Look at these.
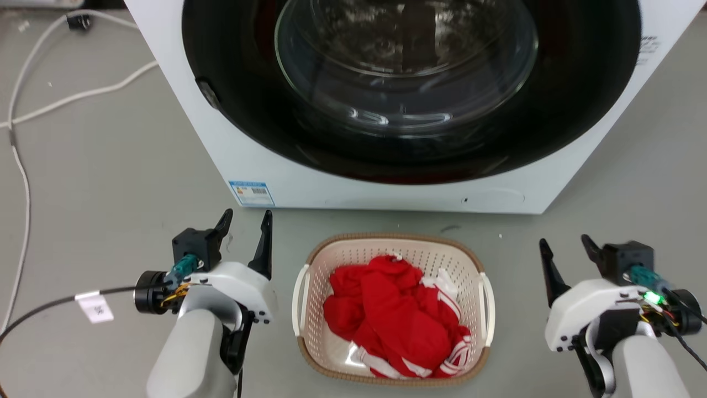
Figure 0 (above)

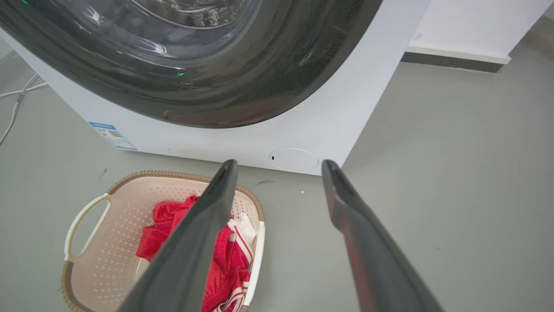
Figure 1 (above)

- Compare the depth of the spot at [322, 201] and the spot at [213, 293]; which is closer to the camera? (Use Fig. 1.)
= spot at [213, 293]
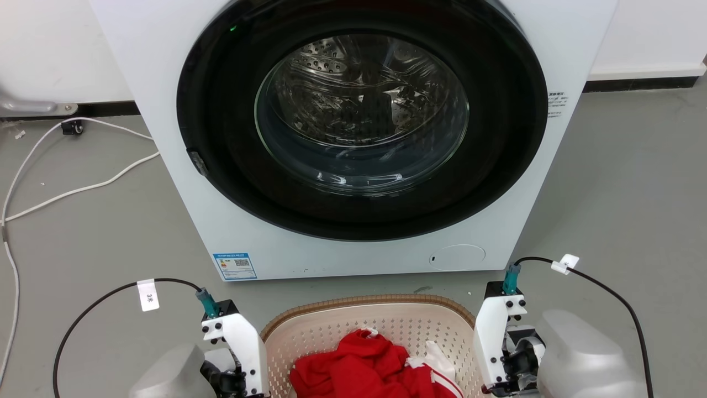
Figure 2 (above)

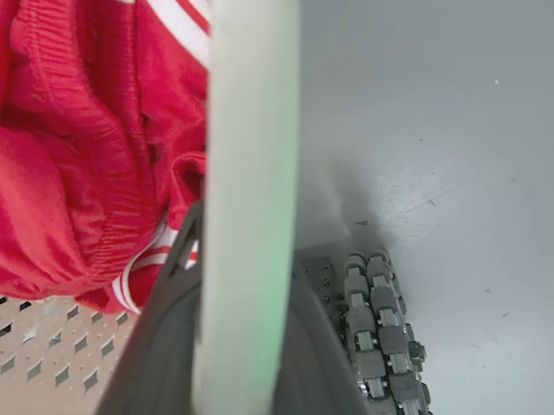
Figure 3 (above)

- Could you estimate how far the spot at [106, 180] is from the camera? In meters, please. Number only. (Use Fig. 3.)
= 0.162
